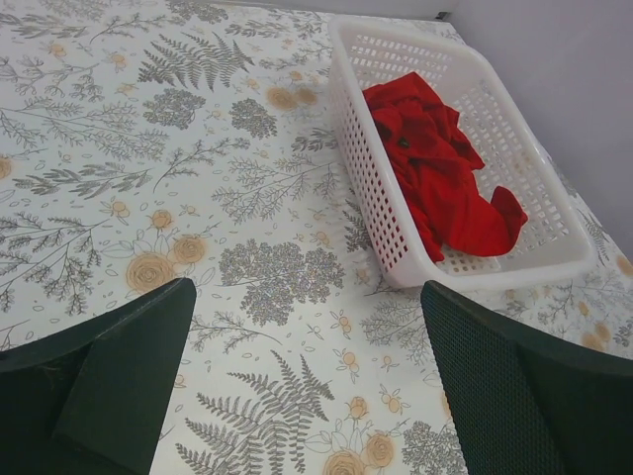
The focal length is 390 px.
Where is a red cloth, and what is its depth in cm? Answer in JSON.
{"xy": [433, 158], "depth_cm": 46.0}
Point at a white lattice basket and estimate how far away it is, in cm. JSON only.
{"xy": [374, 53], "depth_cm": 49.8}
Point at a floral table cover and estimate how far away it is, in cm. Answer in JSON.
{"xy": [168, 148], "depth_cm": 40.0}
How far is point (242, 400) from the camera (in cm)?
31.7
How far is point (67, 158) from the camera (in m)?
0.354
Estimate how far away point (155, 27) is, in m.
0.474
